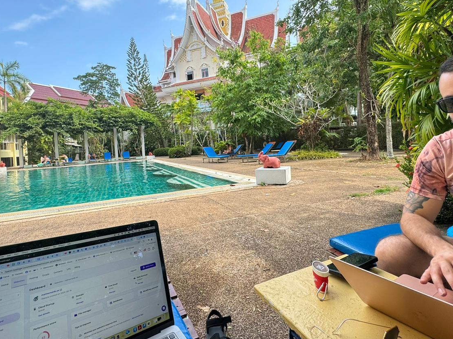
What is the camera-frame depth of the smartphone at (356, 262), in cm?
100.6
